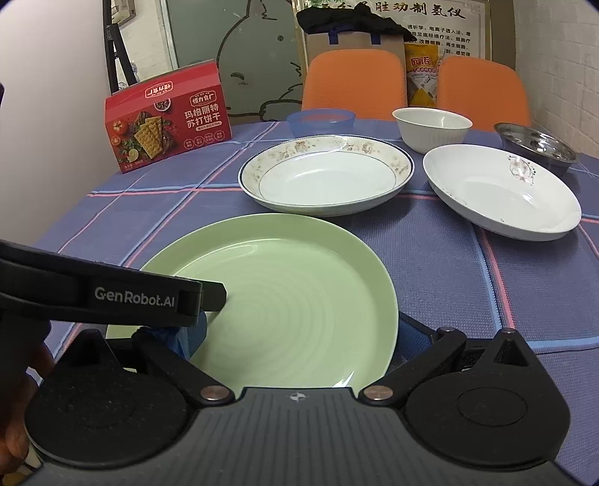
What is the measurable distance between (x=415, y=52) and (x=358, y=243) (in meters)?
1.256

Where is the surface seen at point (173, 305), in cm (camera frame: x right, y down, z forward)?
(-4.4, 2.2, 9.0)

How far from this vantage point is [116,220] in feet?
0.985

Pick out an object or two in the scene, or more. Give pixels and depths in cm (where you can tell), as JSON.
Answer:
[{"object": "blue bowl", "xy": [320, 122]}, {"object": "floral-rimmed white plate", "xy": [326, 176], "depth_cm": 29.7}, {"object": "white bowl", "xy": [432, 129], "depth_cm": 29.0}, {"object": "steel bowl", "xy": [535, 148]}, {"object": "red cracker box", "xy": [167, 118], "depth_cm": 41.8}, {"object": "green plate", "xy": [285, 299], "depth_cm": 15.1}]

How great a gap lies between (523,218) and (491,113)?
760 mm

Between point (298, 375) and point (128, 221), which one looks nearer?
point (298, 375)

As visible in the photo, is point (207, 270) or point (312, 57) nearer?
point (207, 270)

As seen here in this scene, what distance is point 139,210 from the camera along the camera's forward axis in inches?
12.10

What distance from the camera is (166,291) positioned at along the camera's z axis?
8.7 cm

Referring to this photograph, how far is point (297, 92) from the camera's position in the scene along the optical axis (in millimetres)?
1359

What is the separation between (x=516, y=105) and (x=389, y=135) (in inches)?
27.99

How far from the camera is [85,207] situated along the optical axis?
0.358 meters

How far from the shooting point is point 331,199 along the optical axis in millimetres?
261

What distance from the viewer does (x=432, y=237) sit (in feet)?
0.672

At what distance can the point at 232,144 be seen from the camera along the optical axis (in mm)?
448

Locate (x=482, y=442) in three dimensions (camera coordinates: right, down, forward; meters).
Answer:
(0.034, 0.037, 0.033)

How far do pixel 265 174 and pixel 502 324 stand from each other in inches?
10.44

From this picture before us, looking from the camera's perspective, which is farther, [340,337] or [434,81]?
[434,81]
